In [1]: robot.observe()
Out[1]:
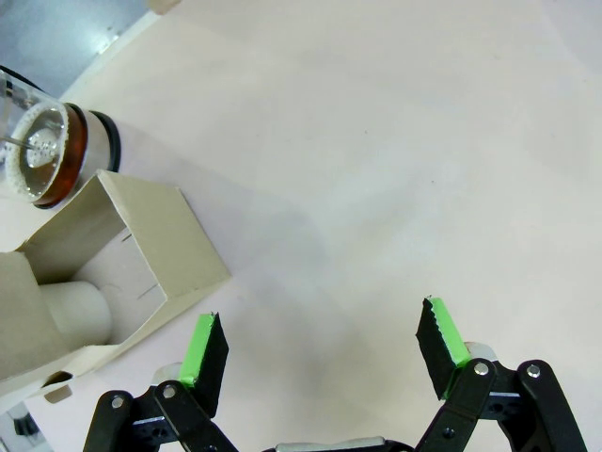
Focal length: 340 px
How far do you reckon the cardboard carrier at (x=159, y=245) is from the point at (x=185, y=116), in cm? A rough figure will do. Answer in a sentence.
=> The distance of the cardboard carrier at (x=159, y=245) from the point at (x=185, y=116) is about 13 cm.
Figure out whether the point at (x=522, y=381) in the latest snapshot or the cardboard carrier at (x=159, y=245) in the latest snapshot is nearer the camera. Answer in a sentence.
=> Comparing the cardboard carrier at (x=159, y=245) in the latest snapshot and the point at (x=522, y=381) in the latest snapshot, the smaller distance from the camera belongs to the point at (x=522, y=381) in the latest snapshot.
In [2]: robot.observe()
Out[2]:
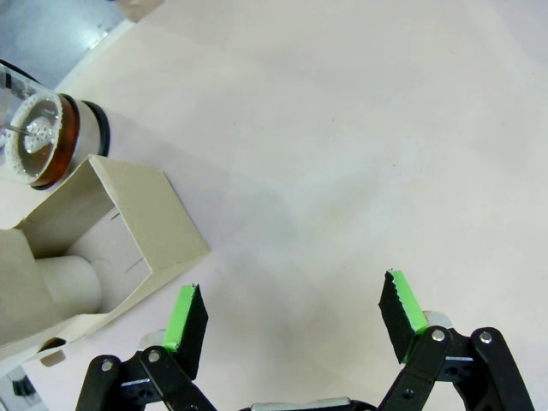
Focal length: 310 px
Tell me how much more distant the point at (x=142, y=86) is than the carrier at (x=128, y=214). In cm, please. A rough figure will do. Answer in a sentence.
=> Relative to the camera, the point at (x=142, y=86) is deeper than the carrier at (x=128, y=214) by 10 cm.
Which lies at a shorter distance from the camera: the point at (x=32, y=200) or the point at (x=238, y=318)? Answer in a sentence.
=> Comparing the point at (x=32, y=200) with the point at (x=238, y=318), the nearer to the camera is the point at (x=238, y=318).
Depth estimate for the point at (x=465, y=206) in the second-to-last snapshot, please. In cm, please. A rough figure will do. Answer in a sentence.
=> The distance between the lens and the point at (x=465, y=206) in the second-to-last snapshot is 22 cm.
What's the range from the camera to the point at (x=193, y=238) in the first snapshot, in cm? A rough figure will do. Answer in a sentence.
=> Seen from the camera, the point at (x=193, y=238) in the first snapshot lies at a depth of 23 cm.
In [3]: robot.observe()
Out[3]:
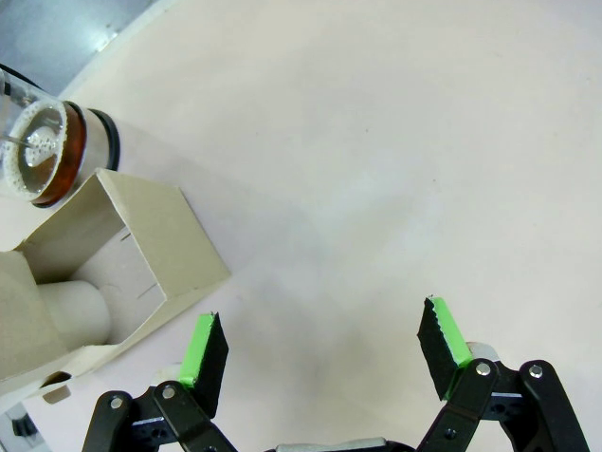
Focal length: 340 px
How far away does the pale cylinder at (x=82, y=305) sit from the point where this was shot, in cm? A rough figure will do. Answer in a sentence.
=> The image puts the pale cylinder at (x=82, y=305) at a depth of 24 cm.
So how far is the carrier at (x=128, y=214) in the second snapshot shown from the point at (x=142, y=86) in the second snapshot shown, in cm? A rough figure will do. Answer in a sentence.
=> Going straight from the carrier at (x=128, y=214) in the second snapshot shown to the point at (x=142, y=86) in the second snapshot shown covers 16 cm.
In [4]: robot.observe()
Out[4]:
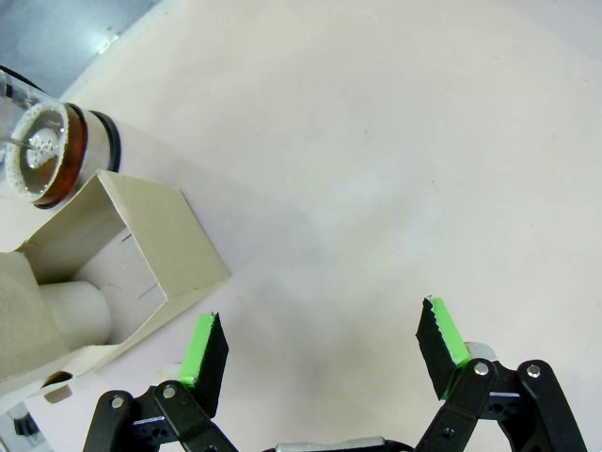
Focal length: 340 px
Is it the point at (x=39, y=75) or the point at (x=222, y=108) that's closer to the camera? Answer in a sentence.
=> Measured from the camera, the closer of the point at (x=39, y=75) and the point at (x=222, y=108) is the point at (x=222, y=108).
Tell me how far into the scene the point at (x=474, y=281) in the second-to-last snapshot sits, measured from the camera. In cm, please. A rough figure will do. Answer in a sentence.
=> The point at (x=474, y=281) in the second-to-last snapshot lies at roughly 22 cm from the camera.
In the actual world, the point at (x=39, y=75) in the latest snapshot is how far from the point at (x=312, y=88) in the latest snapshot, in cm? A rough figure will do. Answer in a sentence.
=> The distance separating the point at (x=39, y=75) in the latest snapshot and the point at (x=312, y=88) in the latest snapshot is roughly 196 cm.
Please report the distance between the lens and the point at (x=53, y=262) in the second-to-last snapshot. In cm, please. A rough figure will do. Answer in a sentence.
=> The point at (x=53, y=262) in the second-to-last snapshot sits 23 cm from the camera.
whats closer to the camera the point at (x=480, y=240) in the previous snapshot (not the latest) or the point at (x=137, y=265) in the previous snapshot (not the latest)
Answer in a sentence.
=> Of the point at (x=480, y=240) in the previous snapshot (not the latest) and the point at (x=137, y=265) in the previous snapshot (not the latest), nearest the camera position is the point at (x=480, y=240) in the previous snapshot (not the latest).
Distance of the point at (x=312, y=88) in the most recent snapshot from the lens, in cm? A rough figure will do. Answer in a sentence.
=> In camera coordinates, the point at (x=312, y=88) in the most recent snapshot has a depth of 24 cm.
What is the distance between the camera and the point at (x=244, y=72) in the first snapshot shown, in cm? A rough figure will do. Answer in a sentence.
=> Judging by eye, the point at (x=244, y=72) in the first snapshot shown is 25 cm from the camera.
